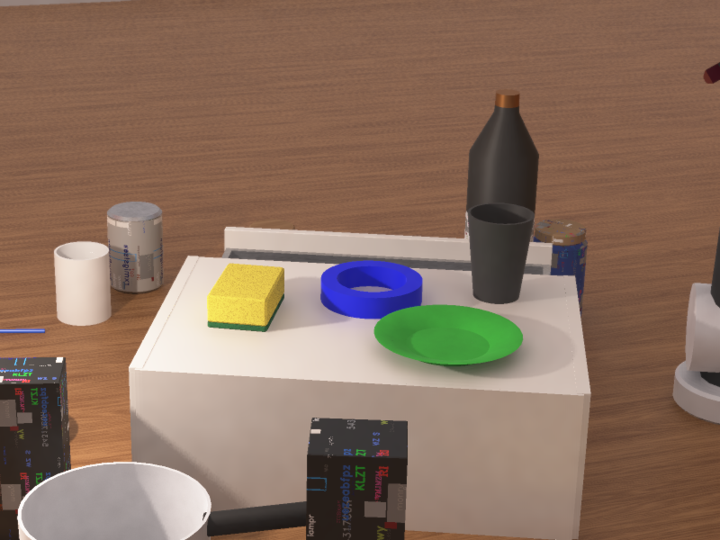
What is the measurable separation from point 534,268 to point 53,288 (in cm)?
66.5

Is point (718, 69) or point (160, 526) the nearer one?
point (160, 526)

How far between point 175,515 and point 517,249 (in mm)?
466

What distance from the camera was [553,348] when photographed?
155.9 cm

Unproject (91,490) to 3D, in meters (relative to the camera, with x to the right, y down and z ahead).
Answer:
(-0.252, 0.208, 1.444)

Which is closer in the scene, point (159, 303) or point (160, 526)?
point (160, 526)

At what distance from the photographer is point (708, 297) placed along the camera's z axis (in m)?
1.750

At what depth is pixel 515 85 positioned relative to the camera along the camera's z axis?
3205 millimetres

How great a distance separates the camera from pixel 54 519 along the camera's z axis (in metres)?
1.426

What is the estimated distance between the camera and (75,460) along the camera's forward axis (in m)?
1.644

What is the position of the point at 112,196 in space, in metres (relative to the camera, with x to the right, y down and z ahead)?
(-0.396, -0.118, 2.465)

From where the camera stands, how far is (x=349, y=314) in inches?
63.85

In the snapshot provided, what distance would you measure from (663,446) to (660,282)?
0.508 metres

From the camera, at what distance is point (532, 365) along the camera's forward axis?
1518mm

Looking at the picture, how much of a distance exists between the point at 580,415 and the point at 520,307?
22.0cm

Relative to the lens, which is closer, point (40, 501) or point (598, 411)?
point (40, 501)

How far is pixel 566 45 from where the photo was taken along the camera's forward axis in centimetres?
356.3
